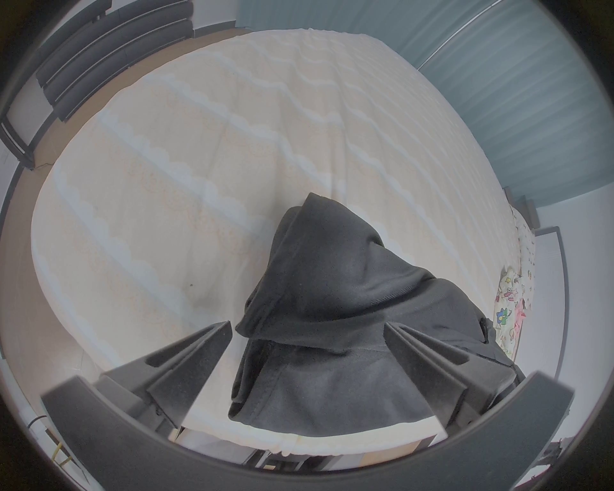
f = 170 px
The real-world distance between the point at <192, 202> and the point at <309, 132> is approximately 13.1 cm.
The point at <192, 202> is at a depth of 10.4 cm.
Comparing how far the point at <205, 170> and the point at <309, 132> are from the camera, the nearer is the point at <205, 170>.
The camera sees the point at <434, 186> at a depth of 22.0 cm.
A string stretched from the point at <253, 372> to the point at <205, 170> would measure 15.5 cm.
The point at <192, 115> is at a depth of 11.3 cm.
